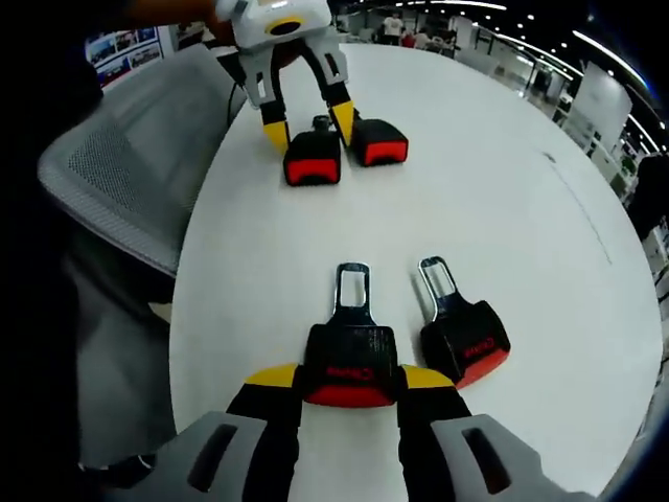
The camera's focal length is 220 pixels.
From where the picture was taken, the spot at [294, 89] is about 14.4 inches away.
The direct distance between the spot at [345, 192] and the spot at [404, 221] works out to 2.4 inches.
The depth of the spot at [493, 315] is 4.6 inches.
From the look of it, the spot at [200, 203] is 7.9 inches from the camera.
The spot at [460, 113] sits 12.5 inches from the camera.
Along the camera's viewing axis, the spot at [345, 192] is 7.8 inches out.
The spot at [200, 203] lies at a distance from the spot at [490, 118] of about 21.8 inches.
The depth at the spot at [490, 118] is 12.9 inches.
